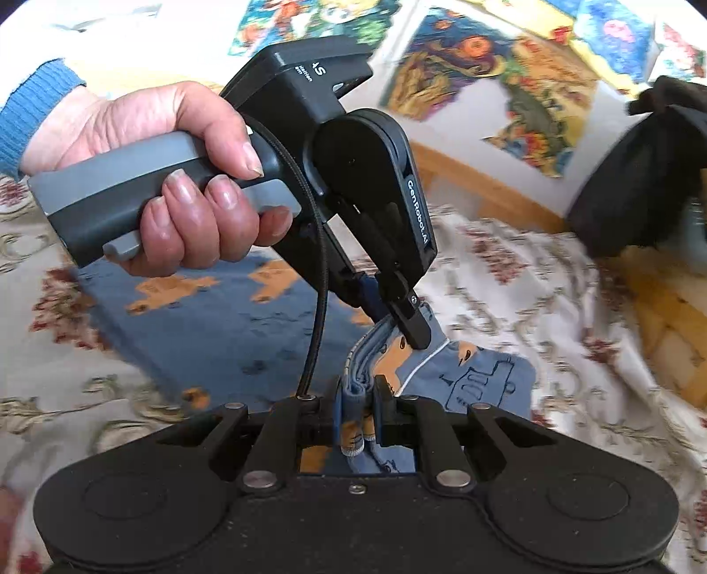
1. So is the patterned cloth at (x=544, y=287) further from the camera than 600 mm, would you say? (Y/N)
N.
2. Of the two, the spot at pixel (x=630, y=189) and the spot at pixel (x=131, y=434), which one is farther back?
The spot at pixel (x=630, y=189) lies farther out.
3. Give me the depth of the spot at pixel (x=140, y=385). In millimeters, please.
Estimated at 171 mm.
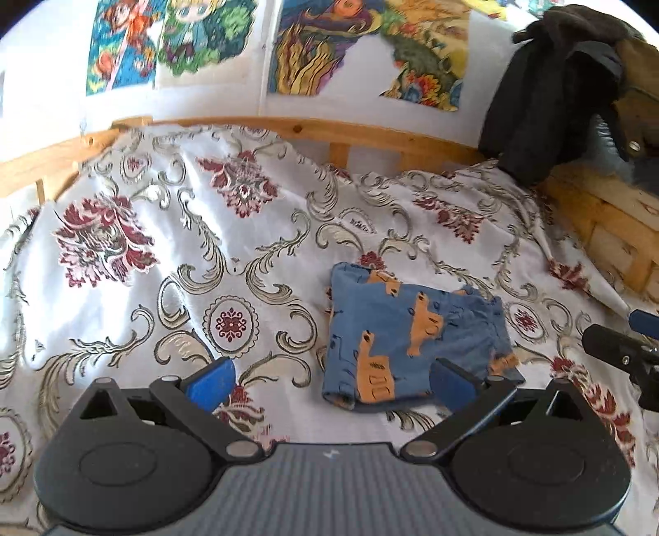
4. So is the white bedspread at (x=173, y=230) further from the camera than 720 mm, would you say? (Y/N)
N.
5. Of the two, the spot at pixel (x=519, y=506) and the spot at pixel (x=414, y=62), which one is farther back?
The spot at pixel (x=414, y=62) lies farther out.
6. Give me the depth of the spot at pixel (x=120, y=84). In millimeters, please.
Estimated at 563 mm.
